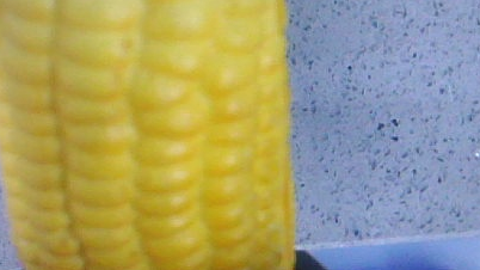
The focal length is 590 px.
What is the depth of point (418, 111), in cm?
24.2
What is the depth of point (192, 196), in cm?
8.2
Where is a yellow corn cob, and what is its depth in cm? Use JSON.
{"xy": [128, 0], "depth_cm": 7.1}
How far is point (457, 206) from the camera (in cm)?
23.9
